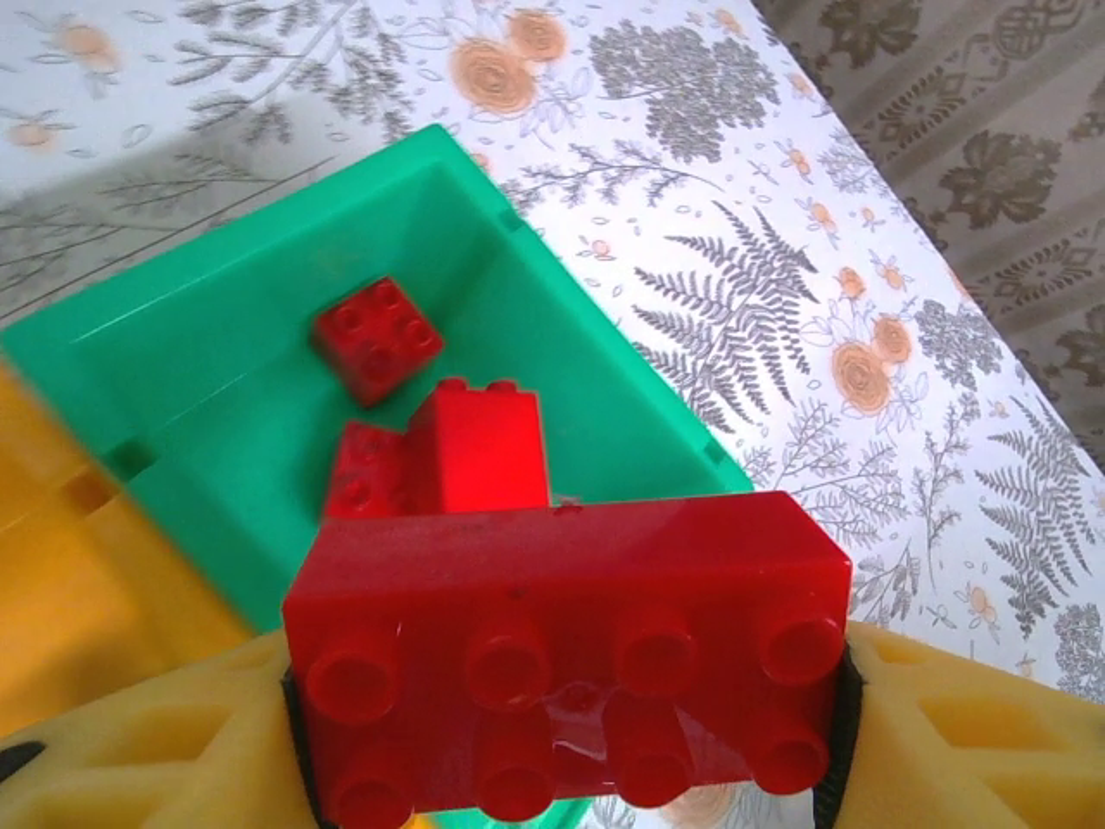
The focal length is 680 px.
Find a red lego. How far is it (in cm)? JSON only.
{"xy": [508, 660], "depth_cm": 7.0}
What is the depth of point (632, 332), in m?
0.298
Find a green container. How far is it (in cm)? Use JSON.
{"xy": [182, 367], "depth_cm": 17.7}
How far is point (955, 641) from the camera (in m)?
0.328
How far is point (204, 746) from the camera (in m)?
0.066
